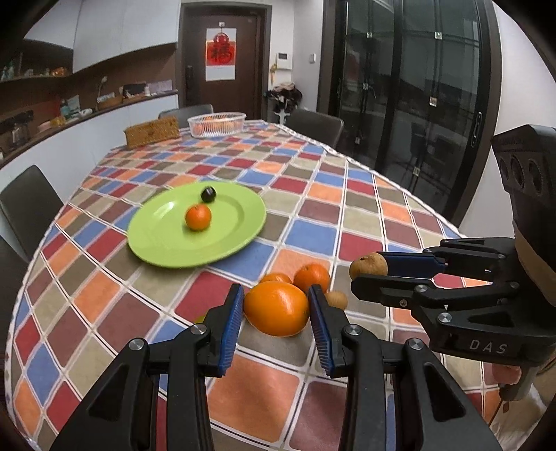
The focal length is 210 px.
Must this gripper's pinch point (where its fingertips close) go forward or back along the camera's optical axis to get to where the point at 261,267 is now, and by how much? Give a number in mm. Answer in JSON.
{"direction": "forward", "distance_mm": 126}

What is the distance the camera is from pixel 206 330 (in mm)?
78

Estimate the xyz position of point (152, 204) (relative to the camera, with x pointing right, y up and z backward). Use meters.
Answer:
(-0.218, 0.056, -0.329)

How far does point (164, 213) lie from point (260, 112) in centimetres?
227.0

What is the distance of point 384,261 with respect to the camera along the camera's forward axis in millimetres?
140

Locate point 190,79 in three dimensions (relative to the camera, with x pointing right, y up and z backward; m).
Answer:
(-0.900, 1.654, -1.681)

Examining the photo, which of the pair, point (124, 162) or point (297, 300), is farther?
point (124, 162)

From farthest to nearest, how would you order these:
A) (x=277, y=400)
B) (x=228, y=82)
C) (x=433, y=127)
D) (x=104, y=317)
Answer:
(x=228, y=82)
(x=433, y=127)
(x=104, y=317)
(x=277, y=400)

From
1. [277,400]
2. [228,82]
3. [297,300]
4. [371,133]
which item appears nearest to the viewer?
[297,300]

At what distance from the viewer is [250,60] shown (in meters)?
1.79

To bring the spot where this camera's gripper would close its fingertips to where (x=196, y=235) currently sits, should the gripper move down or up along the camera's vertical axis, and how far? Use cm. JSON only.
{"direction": "up", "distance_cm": 3.6}

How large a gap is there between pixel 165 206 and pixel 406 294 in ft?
1.20

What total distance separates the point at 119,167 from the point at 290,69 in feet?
7.25

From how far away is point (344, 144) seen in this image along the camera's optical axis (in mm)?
1799

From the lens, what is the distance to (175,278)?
0.23m

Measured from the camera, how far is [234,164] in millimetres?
522

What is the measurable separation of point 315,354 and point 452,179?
52.89 inches

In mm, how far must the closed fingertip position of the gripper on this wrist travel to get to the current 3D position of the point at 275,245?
160

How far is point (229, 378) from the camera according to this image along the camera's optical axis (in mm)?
152

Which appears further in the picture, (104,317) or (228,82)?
(228,82)

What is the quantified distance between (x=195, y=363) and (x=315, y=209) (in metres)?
0.33

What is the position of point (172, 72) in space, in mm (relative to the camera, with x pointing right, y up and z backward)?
(-983, 1561, -1418)

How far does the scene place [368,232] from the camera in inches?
12.68

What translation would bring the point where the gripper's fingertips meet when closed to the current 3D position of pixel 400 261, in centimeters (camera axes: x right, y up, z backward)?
(9.3, 1.6, -0.9)

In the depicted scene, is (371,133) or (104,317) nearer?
(104,317)

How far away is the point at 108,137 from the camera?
1.30 m

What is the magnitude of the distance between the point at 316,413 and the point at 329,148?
73.0 cm
